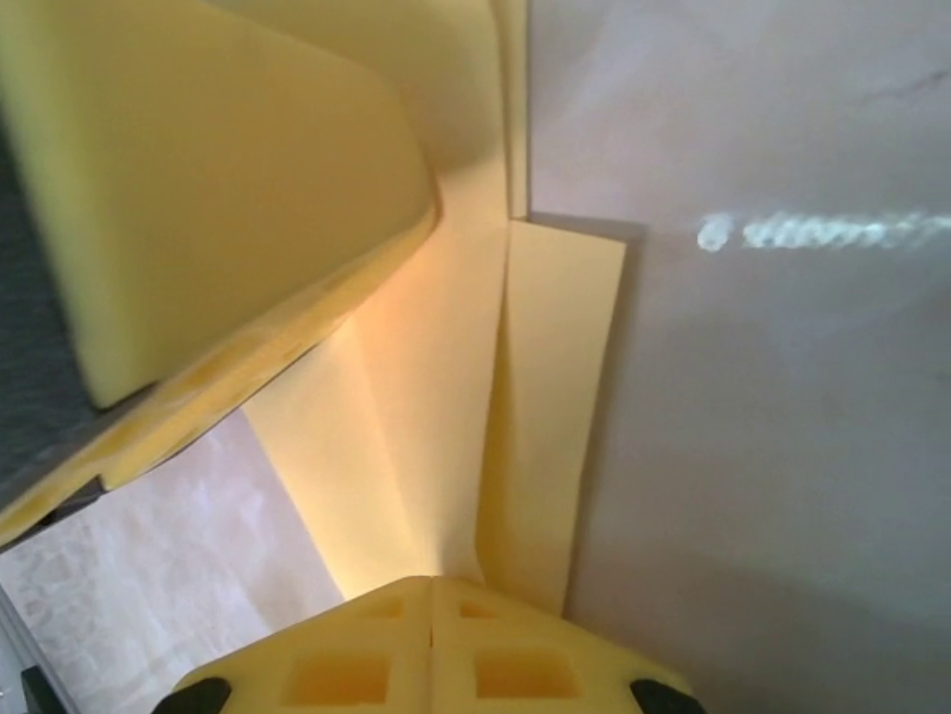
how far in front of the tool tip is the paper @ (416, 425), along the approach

1.4 centimeters

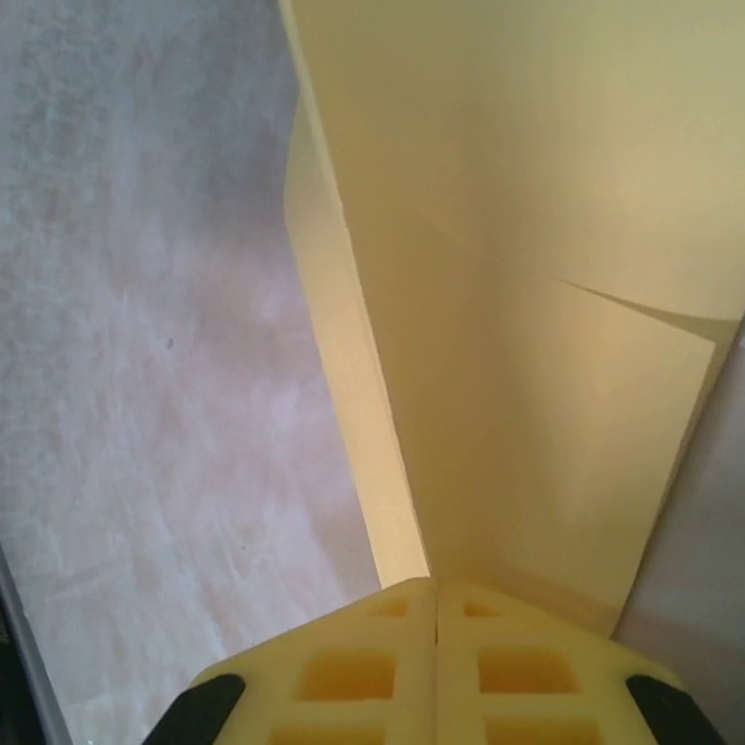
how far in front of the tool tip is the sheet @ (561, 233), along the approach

2.2 centimeters

